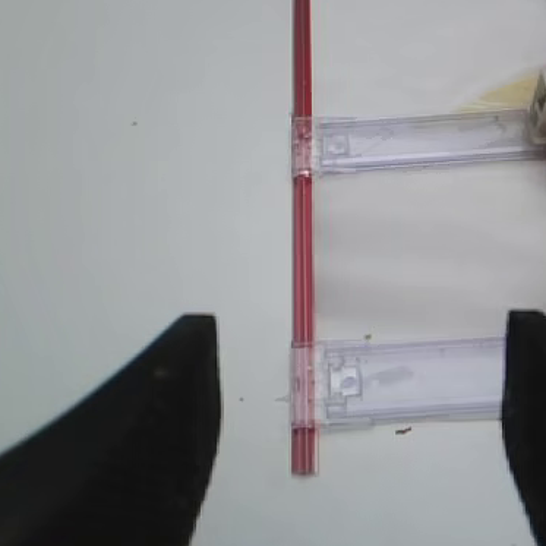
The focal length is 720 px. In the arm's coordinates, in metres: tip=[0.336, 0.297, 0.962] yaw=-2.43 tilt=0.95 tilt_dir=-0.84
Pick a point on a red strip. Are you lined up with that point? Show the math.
Red strip: pixel (303, 171)
Spot straight below the gripper: (372, 540)
Gap right in the picture ≈ -0.034 m
Gap up in the picture ≈ 0.185 m
Picture right, in the arm's axes = (cos(yaw), sin(yaw)) = (cos(-2.43), sin(-2.43)) = (-0.757, -0.653)
Picture up, in the arm's axes = (-sin(yaw), cos(yaw)) = (0.653, -0.757)
Move = gap right × picture right + gap up × picture up = -0.034 × (-0.757, -0.653) + 0.185 × (0.653, -0.757) = (0.147, -0.118) m
New position = tip + move = (0.336, 0.297) + (0.147, -0.118) = (0.483, 0.179) m
Length of the move = √(0.147² + (-0.118)²) = 0.189 m
Lined up (within 0.02 m)? 0.189 ≥ 0.02, so no
